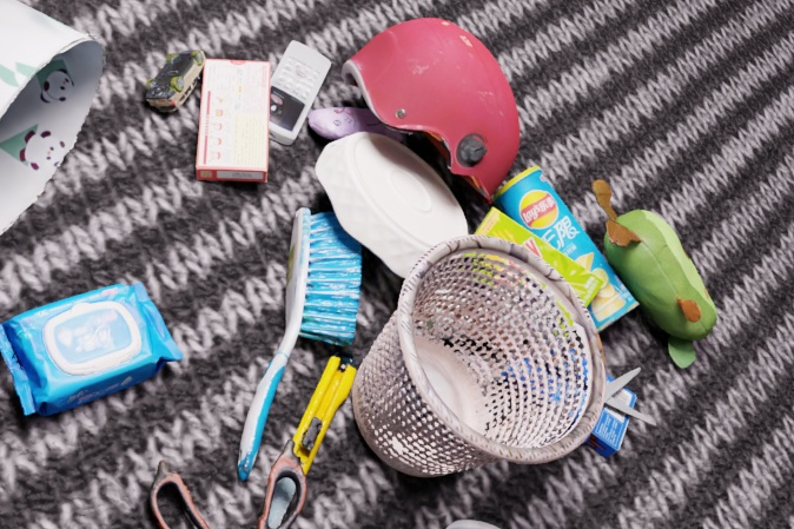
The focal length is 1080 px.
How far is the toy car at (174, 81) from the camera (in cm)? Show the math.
Endpoints: (198, 50), (154, 109)
Physical size ≈ 8.4 cm
Size in the image = √((198 − 154)² + (109 − 50)²) = 74 px
Distance from the camera = focal length × physical size / size in the image = 1080 × 8.4 / 74 = 122.6 cm
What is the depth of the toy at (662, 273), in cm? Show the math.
Endpoints: (598, 180), (701, 338)
Physical size ≈ 23.3 cm
Size in the image = √((701 − 598)² + (338 − 180)²) = 189 px
Distance from the camera = focal length × physical size / size in the image = 1080 × 23.3 / 189 = 133.1 cm
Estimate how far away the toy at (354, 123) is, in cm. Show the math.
Endpoints: (312, 131), (397, 131)
Physical size ≈ 10.2 cm
Size in the image = 397 − 312 = 85 px
Distance from the camera = focal length × physical size / size in the image = 1080 × 10.2 / 85 = 129.6 cm
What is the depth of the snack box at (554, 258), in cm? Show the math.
Endpoints: (484, 217), (597, 292)
Physical size ≈ 15.9 cm
Size in the image = √((597 − 484)² + (292 − 217)²) = 136 px
Distance from the camera = focal length × physical size / size in the image = 1080 × 15.9 / 136 = 126.3 cm
